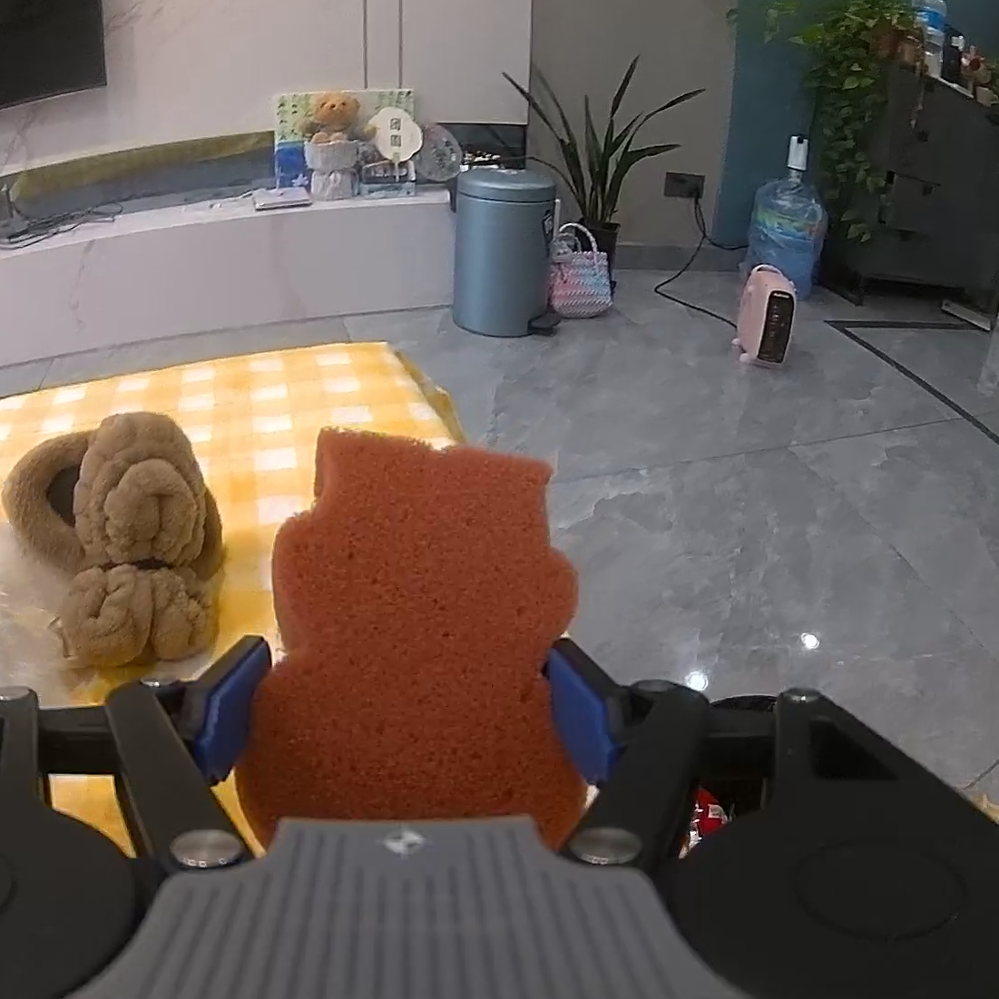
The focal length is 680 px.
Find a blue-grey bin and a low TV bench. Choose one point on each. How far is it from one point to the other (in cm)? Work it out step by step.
Blue-grey bin: at (504, 249), depth ≈ 150.6 cm
Low TV bench: at (102, 279), depth ≈ 150.4 cm
Difference across the image ≈ 98.1 cm
Depth difference = 150.6 - 150.4 = 0.2 cm
Total distance = √(difference across the image² + depth difference²) = √(98.1² + 0.2²) = 98.1 cm
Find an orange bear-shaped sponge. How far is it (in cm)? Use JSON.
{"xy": [420, 605], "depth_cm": 12.3}
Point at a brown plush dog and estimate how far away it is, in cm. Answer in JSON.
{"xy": [138, 532], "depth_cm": 29.4}
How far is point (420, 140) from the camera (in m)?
1.66
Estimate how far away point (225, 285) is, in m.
1.60
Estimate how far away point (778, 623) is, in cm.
85.5
